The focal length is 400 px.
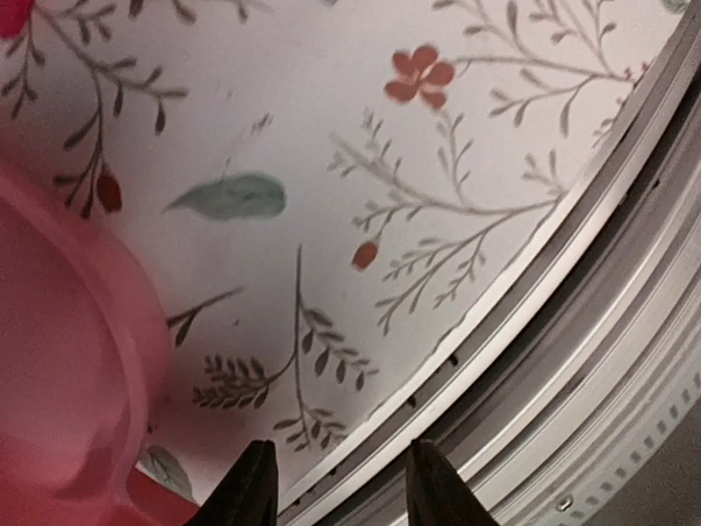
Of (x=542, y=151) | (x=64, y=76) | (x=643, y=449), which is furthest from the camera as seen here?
(x=643, y=449)

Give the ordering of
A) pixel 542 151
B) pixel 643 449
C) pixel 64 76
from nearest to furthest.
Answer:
pixel 64 76 < pixel 542 151 < pixel 643 449

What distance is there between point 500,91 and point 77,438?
173 millimetres

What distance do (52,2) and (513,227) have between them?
14.7cm

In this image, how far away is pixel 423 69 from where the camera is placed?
0.304ft

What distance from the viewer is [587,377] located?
0.444 feet

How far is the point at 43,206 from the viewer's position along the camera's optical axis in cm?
8.1

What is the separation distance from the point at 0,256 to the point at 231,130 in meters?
0.080

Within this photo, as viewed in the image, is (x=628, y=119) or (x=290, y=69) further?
(x=628, y=119)

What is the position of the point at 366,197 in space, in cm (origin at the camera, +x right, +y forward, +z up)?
(0.4, 10.0, 1.7)

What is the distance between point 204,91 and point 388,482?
16.3cm

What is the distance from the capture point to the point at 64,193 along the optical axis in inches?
3.38

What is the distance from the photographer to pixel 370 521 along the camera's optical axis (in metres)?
0.146

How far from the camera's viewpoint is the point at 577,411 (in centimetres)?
13.9

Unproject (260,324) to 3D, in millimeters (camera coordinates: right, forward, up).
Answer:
(-24, 105, -17)

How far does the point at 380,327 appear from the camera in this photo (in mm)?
111

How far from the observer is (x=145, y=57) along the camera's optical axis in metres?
0.080

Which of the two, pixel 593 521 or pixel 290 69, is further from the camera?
pixel 593 521

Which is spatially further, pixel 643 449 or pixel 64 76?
pixel 643 449

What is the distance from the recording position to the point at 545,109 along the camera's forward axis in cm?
10.1

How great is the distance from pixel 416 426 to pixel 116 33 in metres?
0.167

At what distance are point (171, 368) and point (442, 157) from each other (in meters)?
0.097

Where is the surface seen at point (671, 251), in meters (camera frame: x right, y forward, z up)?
(0.133, 0.127, 0.004)
